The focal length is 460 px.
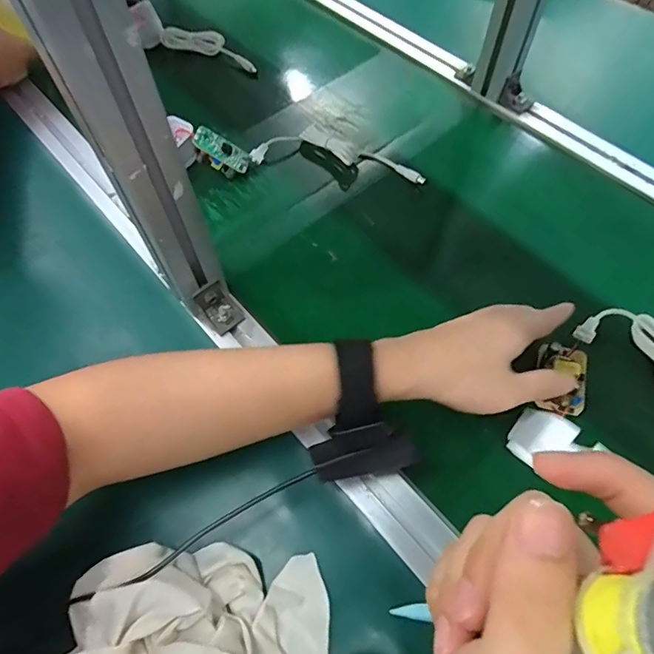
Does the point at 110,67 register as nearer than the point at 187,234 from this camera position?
Yes

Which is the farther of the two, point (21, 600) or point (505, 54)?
point (505, 54)

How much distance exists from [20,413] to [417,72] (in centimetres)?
59.2

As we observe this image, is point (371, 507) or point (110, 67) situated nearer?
point (110, 67)

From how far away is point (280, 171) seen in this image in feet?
1.703

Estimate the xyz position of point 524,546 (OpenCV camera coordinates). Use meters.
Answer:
(0.057, 0.063, 0.132)

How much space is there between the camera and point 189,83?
24.27 inches

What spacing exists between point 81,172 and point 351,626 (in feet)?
1.712

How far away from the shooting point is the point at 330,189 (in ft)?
1.652

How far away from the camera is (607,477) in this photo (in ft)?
0.490

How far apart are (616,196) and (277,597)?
604 millimetres

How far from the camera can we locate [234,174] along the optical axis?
1.651 feet

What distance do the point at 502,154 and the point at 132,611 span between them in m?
0.606

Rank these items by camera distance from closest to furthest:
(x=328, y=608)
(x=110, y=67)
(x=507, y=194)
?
(x=110, y=67) → (x=328, y=608) → (x=507, y=194)

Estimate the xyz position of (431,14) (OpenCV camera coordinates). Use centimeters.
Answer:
(27.1, -81.0, 118.9)

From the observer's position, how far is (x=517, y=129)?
1.884 ft

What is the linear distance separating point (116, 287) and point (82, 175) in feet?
0.422

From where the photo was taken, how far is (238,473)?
1.180 feet

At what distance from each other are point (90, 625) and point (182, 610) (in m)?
0.064

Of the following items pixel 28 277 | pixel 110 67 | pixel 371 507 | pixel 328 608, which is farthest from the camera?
pixel 28 277

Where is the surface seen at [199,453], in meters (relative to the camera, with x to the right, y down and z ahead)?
(-0.087, 0.086, 0.312)

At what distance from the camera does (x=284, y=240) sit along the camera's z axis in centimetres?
46.7

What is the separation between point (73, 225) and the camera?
0.490m
